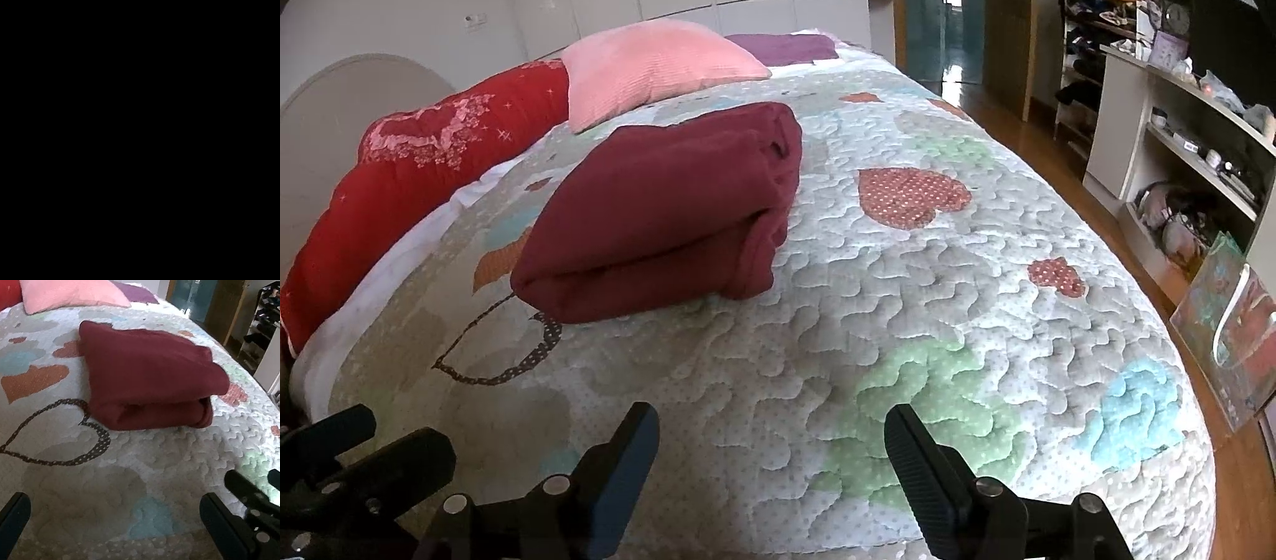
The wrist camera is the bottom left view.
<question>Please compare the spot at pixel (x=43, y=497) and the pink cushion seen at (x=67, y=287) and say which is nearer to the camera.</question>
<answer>The spot at pixel (x=43, y=497).</answer>
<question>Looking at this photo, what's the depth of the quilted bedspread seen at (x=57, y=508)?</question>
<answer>Approximately 0.154 metres.</answer>
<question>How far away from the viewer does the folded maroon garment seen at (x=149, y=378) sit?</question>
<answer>Approximately 0.219 metres.</answer>
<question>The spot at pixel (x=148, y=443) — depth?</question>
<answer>Approximately 0.233 metres.</answer>
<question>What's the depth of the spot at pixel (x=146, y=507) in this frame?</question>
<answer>Approximately 0.177 metres.</answer>
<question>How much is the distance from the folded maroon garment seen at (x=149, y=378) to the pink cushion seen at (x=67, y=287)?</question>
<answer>Approximately 0.581 metres.</answer>
